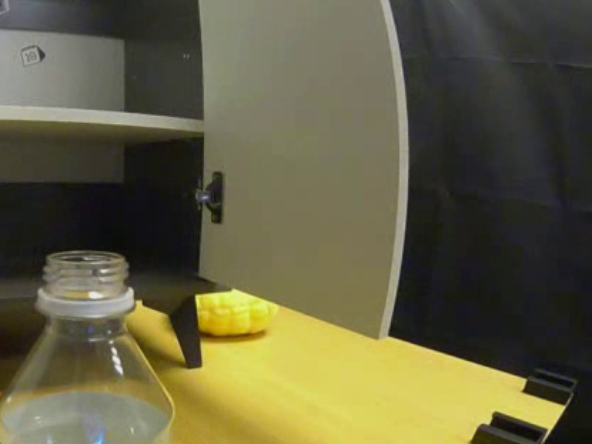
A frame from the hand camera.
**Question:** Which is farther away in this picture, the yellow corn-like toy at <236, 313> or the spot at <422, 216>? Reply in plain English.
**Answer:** Comparing how far the yellow corn-like toy at <236, 313> and the spot at <422, 216> are from the camera, the farther is the spot at <422, 216>.

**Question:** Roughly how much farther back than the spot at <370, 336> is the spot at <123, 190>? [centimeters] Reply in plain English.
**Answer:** Compared with the spot at <370, 336>, the spot at <123, 190> is farther from the lens by 32.3 cm.

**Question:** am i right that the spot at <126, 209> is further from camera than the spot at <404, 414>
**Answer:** Yes.

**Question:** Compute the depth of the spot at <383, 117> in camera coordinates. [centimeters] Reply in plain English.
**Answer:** The camera depth at the spot at <383, 117> is 35.6 cm.

